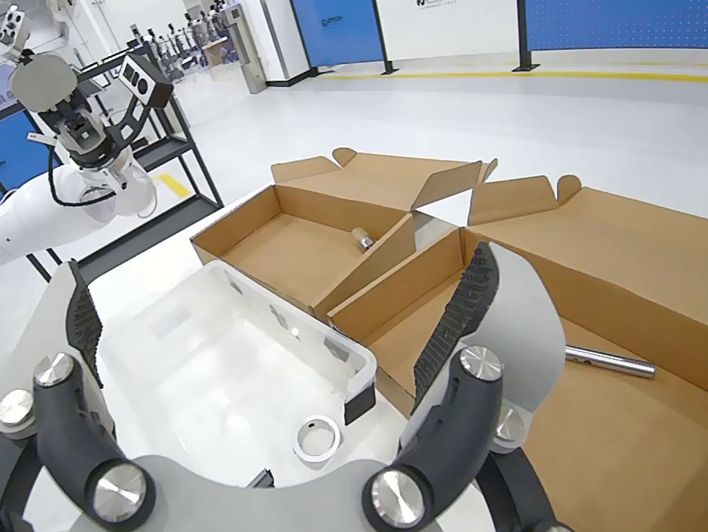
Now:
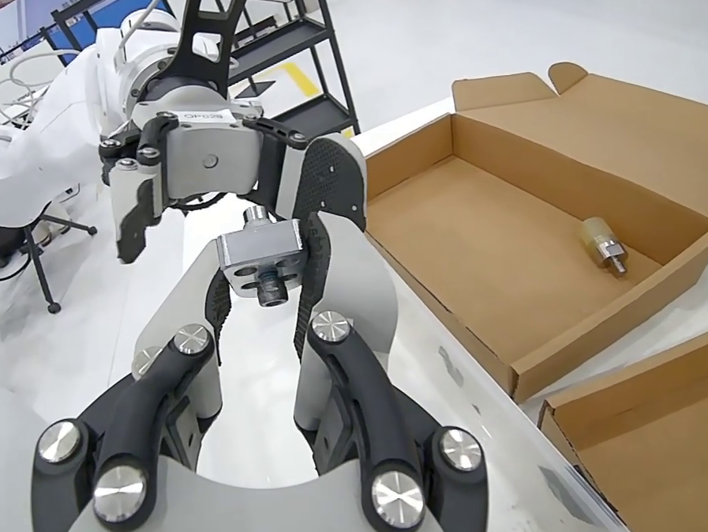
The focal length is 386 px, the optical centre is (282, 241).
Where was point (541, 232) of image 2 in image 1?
[335, 245]
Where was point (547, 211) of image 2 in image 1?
[338, 233]
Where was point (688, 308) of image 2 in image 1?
hidden
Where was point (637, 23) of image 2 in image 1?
[421, 121]
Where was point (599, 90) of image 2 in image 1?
[364, 161]
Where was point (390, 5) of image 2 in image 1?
[244, 123]
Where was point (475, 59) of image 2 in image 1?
hidden
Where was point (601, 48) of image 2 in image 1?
[401, 141]
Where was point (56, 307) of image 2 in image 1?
out of view
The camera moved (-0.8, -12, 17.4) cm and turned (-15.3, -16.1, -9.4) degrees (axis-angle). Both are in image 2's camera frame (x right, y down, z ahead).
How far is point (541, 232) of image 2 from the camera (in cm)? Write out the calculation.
Same point in image 1: (335, 245)
Lens distortion: too large to triangulate
Depth ≈ 40.9 cm
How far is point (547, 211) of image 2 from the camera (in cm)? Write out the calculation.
Same point in image 1: (338, 233)
Lens distortion: too large to triangulate
Depth ≈ 42.5 cm
